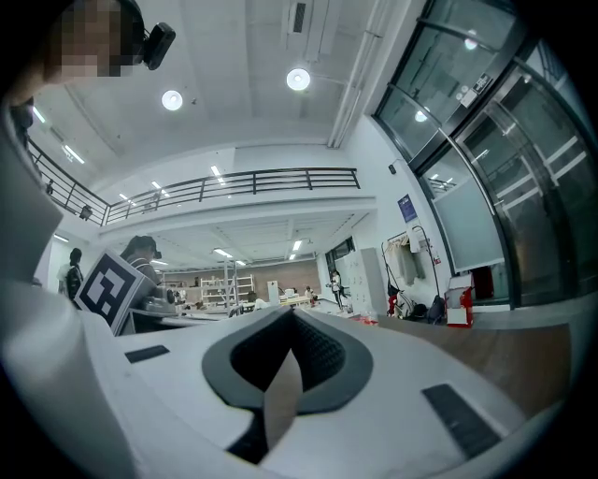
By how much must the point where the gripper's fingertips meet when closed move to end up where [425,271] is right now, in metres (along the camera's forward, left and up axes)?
(1.700, -2.103, -0.494)

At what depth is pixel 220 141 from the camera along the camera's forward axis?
3.263 metres

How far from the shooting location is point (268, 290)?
6.495 m

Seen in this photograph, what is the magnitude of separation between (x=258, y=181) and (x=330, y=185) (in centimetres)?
168.7

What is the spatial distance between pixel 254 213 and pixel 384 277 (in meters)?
3.086

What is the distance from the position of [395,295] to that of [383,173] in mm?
2429

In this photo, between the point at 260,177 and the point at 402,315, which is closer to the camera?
the point at 402,315

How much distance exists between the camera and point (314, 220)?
377.4 cm

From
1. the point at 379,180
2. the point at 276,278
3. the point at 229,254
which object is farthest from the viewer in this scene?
the point at 276,278

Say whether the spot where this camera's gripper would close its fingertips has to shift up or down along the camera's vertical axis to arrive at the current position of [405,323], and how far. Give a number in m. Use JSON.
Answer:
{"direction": "down", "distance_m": 0.422}

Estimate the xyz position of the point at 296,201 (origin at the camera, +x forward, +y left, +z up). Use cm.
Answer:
(267.8, -0.1, 70.2)

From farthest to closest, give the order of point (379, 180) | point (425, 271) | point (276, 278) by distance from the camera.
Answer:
point (276, 278) > point (379, 180) > point (425, 271)

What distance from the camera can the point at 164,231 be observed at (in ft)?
7.548

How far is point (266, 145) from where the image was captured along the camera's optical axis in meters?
3.592

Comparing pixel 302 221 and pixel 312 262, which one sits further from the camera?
pixel 312 262

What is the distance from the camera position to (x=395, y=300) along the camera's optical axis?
210.7 centimetres

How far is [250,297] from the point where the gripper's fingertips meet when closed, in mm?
7002

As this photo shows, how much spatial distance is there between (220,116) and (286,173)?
2.829 metres

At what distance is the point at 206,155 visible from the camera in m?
4.058

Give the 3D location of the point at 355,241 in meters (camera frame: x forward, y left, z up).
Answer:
(3.961, -1.720, -0.109)

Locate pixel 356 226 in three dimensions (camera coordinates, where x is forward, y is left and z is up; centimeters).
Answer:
(386.4, -170.9, 32.1)

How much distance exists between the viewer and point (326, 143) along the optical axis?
12.567 ft

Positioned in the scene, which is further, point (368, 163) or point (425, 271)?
point (368, 163)

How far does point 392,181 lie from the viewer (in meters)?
2.351

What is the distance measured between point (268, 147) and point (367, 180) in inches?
110.31

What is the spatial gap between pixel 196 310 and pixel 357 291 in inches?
138.12

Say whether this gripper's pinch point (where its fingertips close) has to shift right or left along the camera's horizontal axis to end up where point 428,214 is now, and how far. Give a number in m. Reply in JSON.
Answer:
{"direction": "right", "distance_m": 2.143}
